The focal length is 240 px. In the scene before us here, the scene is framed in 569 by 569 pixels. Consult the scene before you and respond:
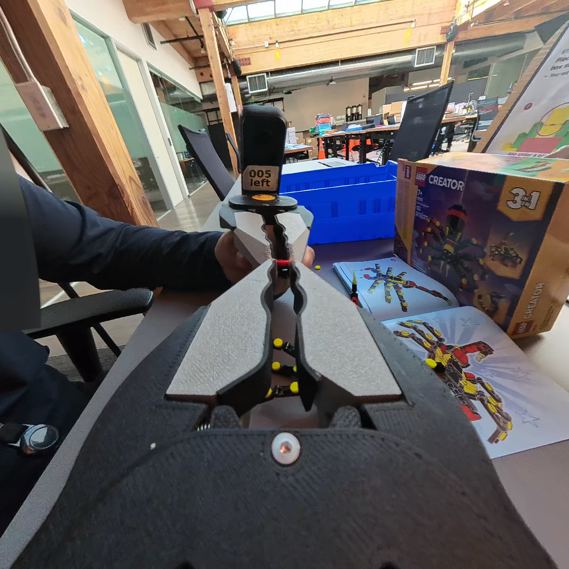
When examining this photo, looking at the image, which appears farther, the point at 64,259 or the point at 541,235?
the point at 64,259

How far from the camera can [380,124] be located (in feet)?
15.46

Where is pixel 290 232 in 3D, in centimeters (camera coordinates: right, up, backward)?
(0.5, 4.2, -19.3)

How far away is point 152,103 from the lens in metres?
4.50

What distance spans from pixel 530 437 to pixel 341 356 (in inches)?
7.10

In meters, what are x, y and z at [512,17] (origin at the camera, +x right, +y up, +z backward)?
(4.721, 5.511, -4.936)

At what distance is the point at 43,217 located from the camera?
304mm

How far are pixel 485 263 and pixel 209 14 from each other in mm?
5987

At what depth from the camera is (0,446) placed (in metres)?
0.22

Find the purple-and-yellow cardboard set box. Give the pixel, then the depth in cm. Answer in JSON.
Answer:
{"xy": [480, 234], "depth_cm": 21.3}

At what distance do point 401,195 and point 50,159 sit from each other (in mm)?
3457

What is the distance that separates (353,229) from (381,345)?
382mm

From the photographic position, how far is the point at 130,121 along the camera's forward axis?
383.0 cm

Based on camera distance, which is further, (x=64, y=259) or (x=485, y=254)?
(x=64, y=259)

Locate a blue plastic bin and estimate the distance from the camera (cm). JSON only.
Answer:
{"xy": [341, 200], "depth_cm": 39.7}

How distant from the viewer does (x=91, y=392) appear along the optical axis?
1.317ft

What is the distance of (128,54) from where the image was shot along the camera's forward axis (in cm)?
391.0

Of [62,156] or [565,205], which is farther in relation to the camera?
[62,156]

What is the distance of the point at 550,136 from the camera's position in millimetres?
243
